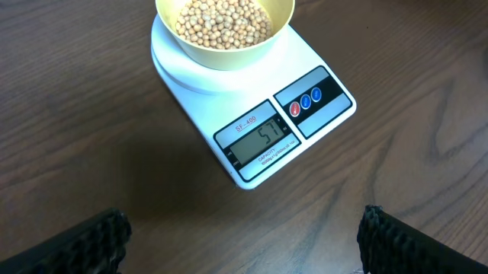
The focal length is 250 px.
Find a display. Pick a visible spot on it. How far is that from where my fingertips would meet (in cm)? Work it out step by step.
Where the fingertips would meet: pixel (243, 224), depth ≈ 9.5 cm
Display: pixel (267, 134), depth ≈ 23.9 cm
Ahead = object depth - fingertip depth = 23.9 - 9.5 = 14.4 cm
Right of the fingertips ≈ 2.2 cm
Down from the fingertips ≈ -3.7 cm
Distance = √(ahead² + right² + down²) = √(14.4² + 2.2² + (-3.7)²) = 15.0 cm
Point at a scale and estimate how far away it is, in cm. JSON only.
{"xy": [263, 109], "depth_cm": 24.5}
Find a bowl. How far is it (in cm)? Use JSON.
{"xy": [217, 59], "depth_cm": 20.6}
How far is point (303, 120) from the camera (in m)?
0.247
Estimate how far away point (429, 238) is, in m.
0.073
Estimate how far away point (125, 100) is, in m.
0.264
